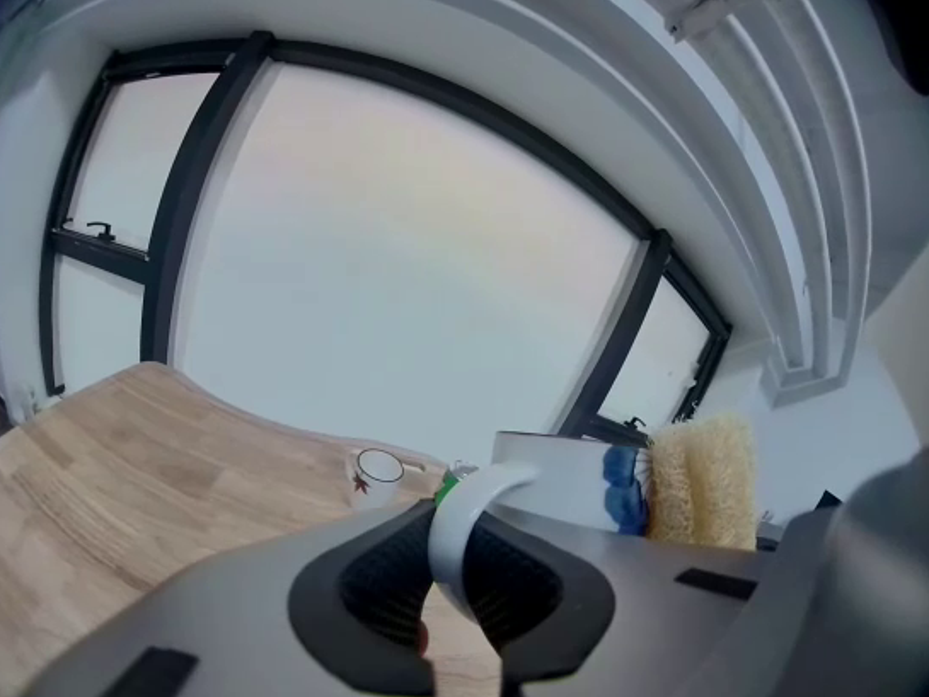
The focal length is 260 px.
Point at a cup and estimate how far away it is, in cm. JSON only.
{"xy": [375, 472], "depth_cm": 39.6}
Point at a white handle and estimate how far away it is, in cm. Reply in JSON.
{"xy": [462, 506], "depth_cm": 9.2}
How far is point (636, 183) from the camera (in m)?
0.619
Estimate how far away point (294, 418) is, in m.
0.853
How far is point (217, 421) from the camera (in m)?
0.403
